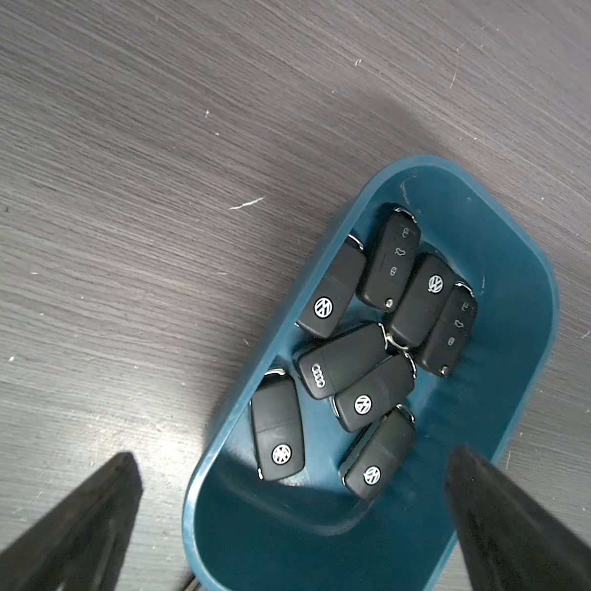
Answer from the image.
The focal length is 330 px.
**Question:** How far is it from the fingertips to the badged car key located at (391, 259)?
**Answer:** 16.3 cm.

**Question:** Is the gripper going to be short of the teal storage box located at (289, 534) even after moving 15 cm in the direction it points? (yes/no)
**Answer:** No.

